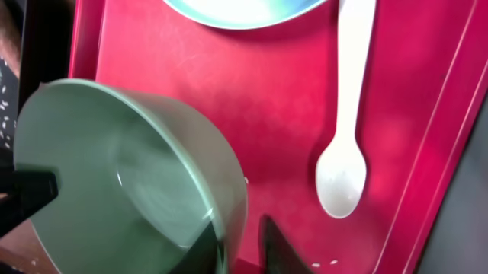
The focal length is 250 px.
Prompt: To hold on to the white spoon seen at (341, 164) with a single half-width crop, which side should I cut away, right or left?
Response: Left.

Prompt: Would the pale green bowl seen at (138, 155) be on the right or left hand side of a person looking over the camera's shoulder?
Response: Left.

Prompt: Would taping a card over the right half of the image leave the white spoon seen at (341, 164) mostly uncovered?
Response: No.

